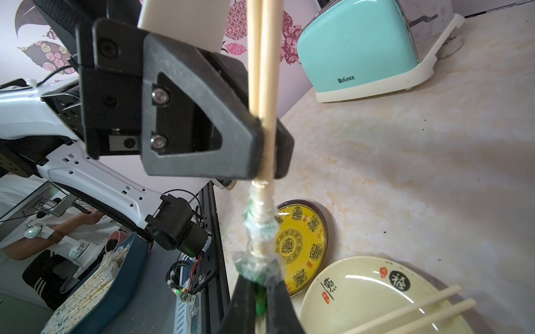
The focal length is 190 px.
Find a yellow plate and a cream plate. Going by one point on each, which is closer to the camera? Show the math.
Yellow plate: pixel (301, 237), depth ≈ 30.4 cm
Cream plate: pixel (363, 287), depth ≈ 20.9 cm
Comparison: 20.9 < 30.4
Answer: cream plate
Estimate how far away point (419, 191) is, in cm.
23.9
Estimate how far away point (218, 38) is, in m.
0.115
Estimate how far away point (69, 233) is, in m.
0.940
